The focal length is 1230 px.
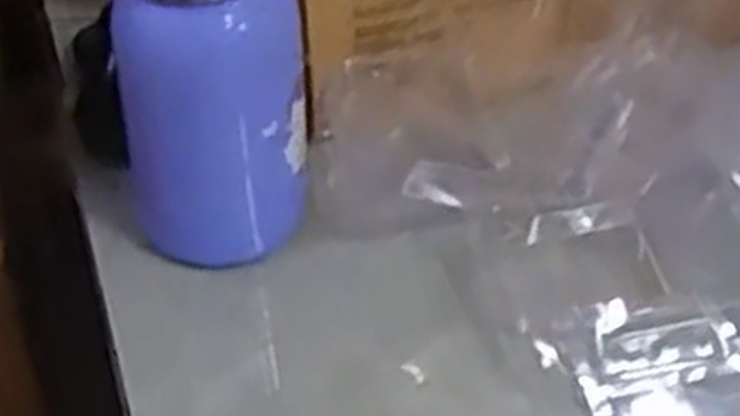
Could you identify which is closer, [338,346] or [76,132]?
[338,346]

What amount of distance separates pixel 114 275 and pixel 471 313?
155mm

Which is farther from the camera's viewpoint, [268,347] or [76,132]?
[76,132]

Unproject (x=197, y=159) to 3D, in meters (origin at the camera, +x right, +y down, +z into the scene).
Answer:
(-0.070, -0.020, 0.500)

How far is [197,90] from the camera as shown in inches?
18.91

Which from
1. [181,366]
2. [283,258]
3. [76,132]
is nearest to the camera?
[181,366]

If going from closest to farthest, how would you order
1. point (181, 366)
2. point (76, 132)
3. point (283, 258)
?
point (181, 366) → point (283, 258) → point (76, 132)

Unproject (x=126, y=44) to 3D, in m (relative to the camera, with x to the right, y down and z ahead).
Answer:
(-0.094, -0.063, 0.472)

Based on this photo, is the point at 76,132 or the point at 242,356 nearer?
the point at 242,356

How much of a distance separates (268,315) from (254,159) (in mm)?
66

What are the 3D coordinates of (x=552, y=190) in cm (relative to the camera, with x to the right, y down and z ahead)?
(7.8, -0.7, 52.8)

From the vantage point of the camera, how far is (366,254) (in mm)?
538

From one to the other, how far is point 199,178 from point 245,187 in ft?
0.064

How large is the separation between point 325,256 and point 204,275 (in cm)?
5.3

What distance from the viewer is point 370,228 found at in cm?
54.6

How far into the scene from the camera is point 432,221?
542 mm

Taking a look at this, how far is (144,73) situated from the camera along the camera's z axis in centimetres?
48.0

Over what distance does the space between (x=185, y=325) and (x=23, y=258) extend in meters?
0.432

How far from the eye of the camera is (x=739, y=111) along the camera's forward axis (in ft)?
1.787

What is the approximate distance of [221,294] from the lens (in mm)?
521

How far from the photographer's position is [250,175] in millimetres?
504

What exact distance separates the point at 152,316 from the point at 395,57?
0.175 meters

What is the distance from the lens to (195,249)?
1.727 ft
